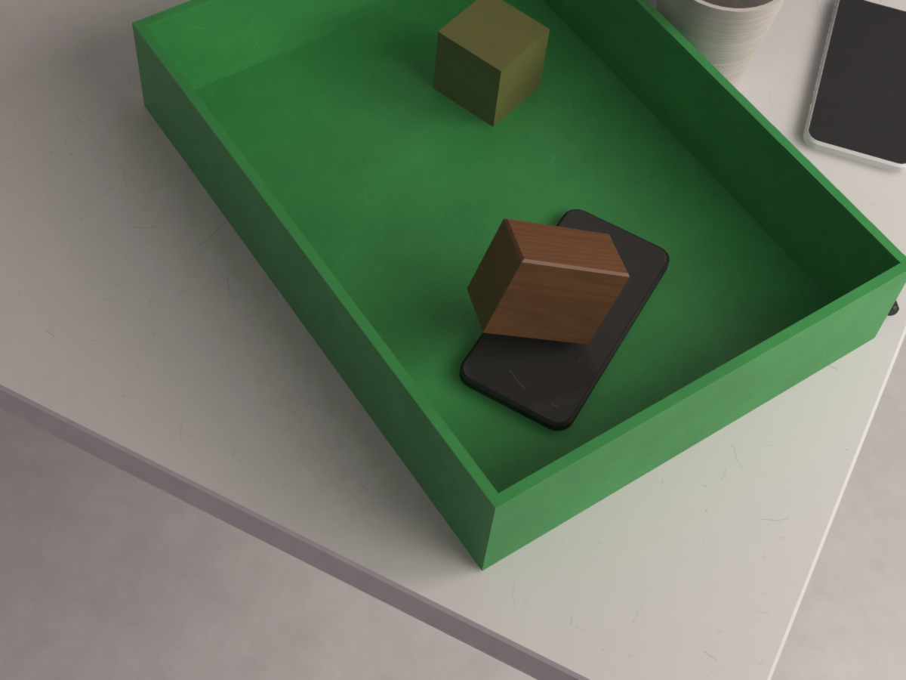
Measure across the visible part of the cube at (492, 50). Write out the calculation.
Physical size ≈ 7.4 cm
Endpoints: (459, 104), (519, 10)
Size in pixels = sqrt((519 - 459)^2 + (104 - 10)^2) = 112 px
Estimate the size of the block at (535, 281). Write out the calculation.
Physical size ≈ 8.4 cm
Endpoints: (476, 272), (618, 294)
Size in pixels = sqrt((618 - 476)^2 + (294 - 272)^2) = 144 px
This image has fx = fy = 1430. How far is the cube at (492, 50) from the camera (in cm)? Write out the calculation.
Distance = focal length * physical size / size in pixels = 1430 * 7.4 / 112 = 94.5 cm
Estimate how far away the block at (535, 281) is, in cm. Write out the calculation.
Distance = focal length * physical size / size in pixels = 1430 * 8.4 / 144 = 83.4 cm
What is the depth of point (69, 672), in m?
1.436
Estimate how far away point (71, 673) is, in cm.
143.5
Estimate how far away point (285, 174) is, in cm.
93.3
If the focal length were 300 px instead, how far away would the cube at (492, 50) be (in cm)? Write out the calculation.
Distance = focal length * physical size / size in pixels = 300 * 7.4 / 112 = 19.8 cm
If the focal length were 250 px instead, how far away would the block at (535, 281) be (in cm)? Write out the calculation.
Distance = focal length * physical size / size in pixels = 250 * 8.4 / 144 = 14.6 cm
